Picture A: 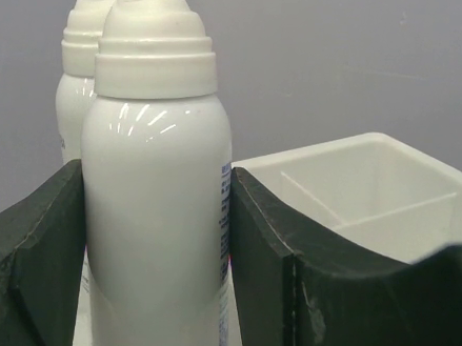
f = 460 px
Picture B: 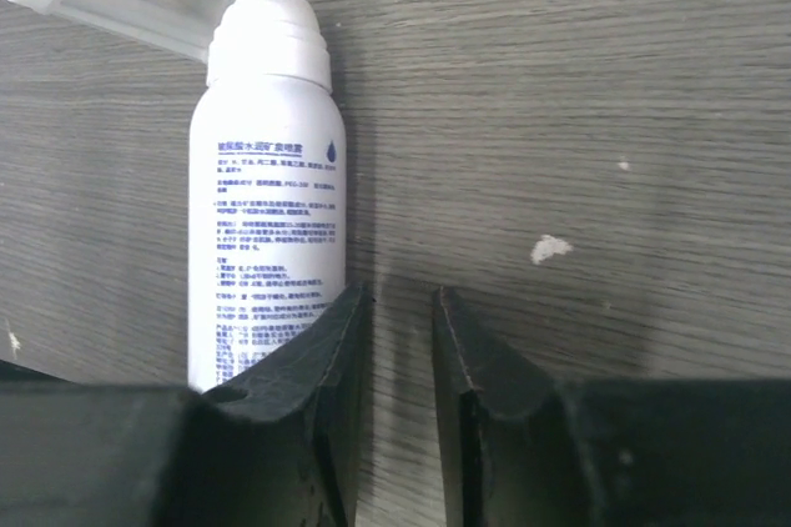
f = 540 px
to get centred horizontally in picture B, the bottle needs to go right.
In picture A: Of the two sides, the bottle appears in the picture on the left.
